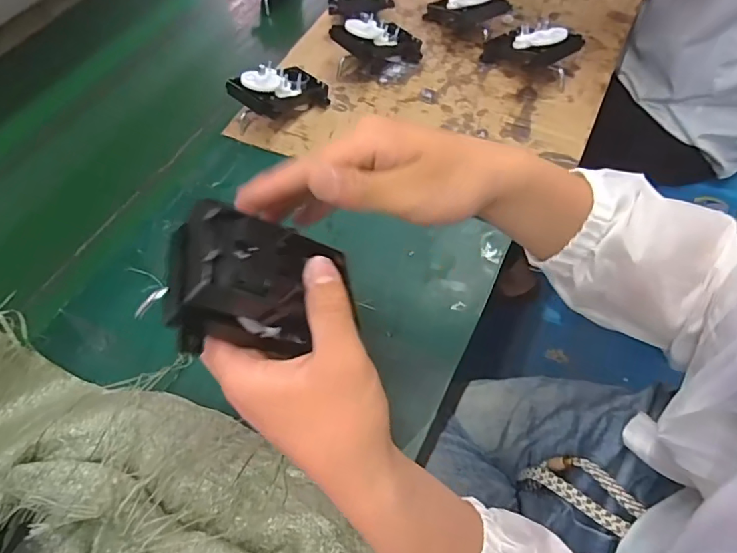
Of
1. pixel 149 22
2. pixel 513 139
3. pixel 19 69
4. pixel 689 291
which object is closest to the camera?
pixel 689 291

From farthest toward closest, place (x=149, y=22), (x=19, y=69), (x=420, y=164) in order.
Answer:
1. (x=149, y=22)
2. (x=19, y=69)
3. (x=420, y=164)

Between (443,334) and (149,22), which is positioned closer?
(443,334)

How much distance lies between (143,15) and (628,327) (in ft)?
2.80

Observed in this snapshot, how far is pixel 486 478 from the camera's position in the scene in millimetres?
460

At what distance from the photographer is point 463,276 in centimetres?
44.6

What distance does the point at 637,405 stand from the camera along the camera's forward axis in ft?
1.54

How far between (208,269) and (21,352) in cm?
24.7

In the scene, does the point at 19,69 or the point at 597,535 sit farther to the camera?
the point at 19,69

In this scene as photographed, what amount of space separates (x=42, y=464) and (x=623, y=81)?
87.6 centimetres

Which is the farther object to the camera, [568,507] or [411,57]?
[411,57]

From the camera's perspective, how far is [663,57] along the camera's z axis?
68.7cm

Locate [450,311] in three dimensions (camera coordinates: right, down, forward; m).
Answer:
(0.072, 0.031, 0.430)

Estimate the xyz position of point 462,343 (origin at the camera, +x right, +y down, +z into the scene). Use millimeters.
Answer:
(80, 56, 415)

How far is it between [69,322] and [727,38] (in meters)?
0.84

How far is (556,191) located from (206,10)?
79.3 cm

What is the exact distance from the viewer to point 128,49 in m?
0.65

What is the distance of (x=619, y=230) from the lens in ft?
1.07

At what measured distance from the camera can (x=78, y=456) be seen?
34.7 centimetres

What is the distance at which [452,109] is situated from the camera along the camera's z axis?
0.56 metres

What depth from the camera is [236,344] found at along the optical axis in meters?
0.27

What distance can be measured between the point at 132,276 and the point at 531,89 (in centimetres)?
48.2

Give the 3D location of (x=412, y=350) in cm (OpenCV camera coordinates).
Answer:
(3.7, 6.2, 41.3)
